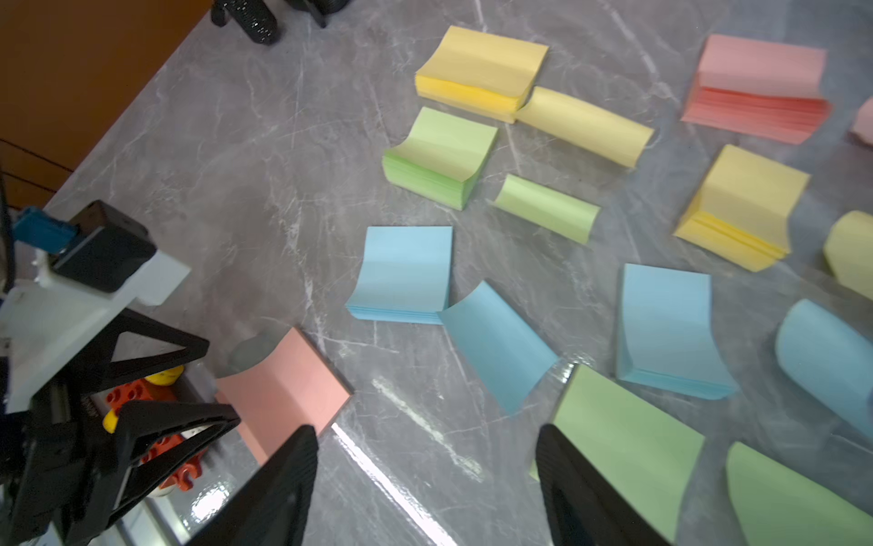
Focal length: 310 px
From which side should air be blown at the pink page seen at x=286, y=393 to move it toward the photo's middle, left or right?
left
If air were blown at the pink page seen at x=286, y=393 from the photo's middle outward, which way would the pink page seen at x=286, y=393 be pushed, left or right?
left
